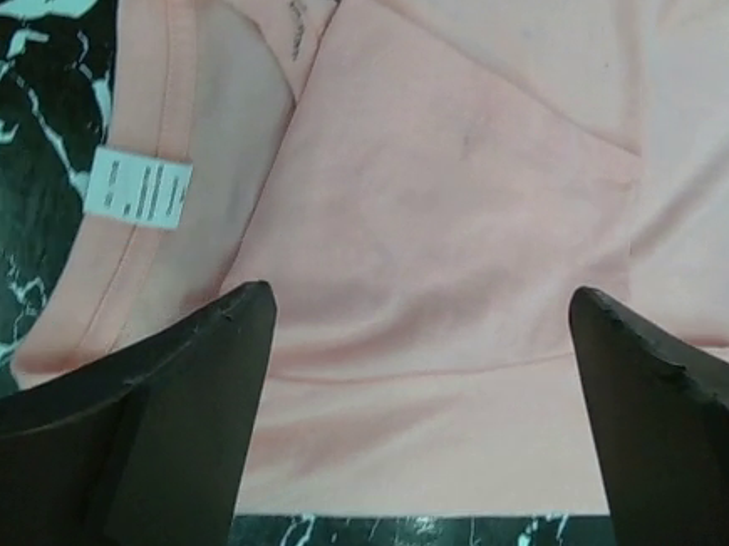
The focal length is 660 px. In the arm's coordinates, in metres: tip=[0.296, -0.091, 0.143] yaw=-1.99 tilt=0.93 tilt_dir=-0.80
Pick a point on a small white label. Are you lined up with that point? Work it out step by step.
Small white label: pixel (138, 185)
Where the gripper would land, going straight down: (277, 256)
Offset right in the picture ≈ -0.053 m
Offset up in the picture ≈ 0.029 m
Picture right, in the arm's axes = (cos(yaw), sin(yaw)) = (cos(-1.99), sin(-1.99)) = (-0.407, -0.913)
Picture up, in the arm's axes = (-sin(yaw), cos(yaw)) = (0.913, -0.407)
Move = offset right * picture right + offset up * picture up = -0.053 * (-0.407, -0.913) + 0.029 * (0.913, -0.407) = (0.048, 0.037) m
Target = tip + move = (0.296, -0.091) + (0.048, 0.037) = (0.344, -0.054) m
Distance to move = sqrt(0.048^2 + 0.037^2) = 0.061 m
Lined up (within 0.02 m)? 0.061 >= 0.02, so no
